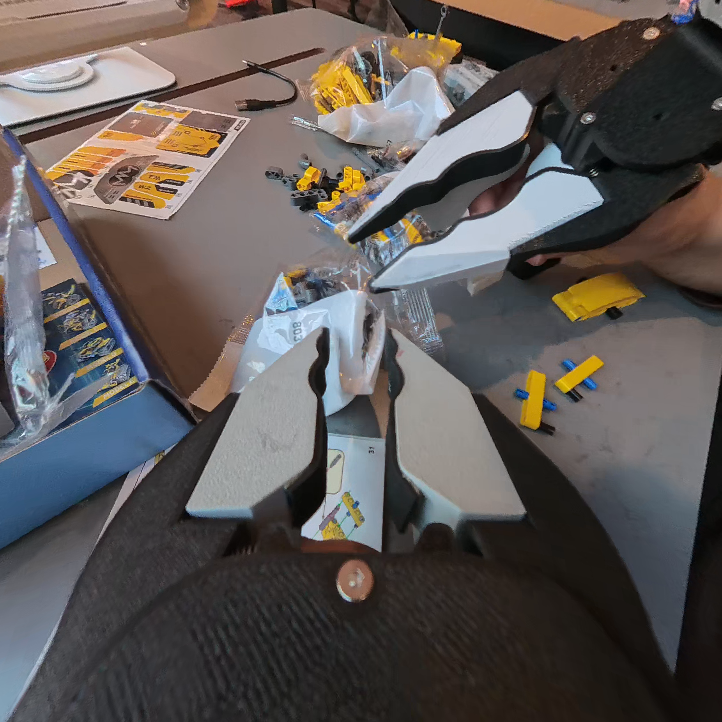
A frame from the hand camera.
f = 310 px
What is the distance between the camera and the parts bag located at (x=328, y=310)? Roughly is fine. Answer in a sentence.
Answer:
Along the camera's viewing axis, the parts bag located at (x=328, y=310) is 6 inches out.
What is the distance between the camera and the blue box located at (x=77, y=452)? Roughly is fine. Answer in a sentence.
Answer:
Along the camera's viewing axis, the blue box located at (x=77, y=452) is 5 inches out.
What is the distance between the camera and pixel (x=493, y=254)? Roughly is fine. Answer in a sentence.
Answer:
Along the camera's viewing axis, pixel (x=493, y=254) is 5 inches out.
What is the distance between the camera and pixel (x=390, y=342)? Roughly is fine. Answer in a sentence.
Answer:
Along the camera's viewing axis, pixel (x=390, y=342) is 5 inches out.
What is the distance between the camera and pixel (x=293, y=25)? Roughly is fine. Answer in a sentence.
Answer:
Along the camera's viewing axis, pixel (x=293, y=25) is 21 inches out.
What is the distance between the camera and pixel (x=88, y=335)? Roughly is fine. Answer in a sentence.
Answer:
Along the camera's viewing axis, pixel (x=88, y=335) is 7 inches out.
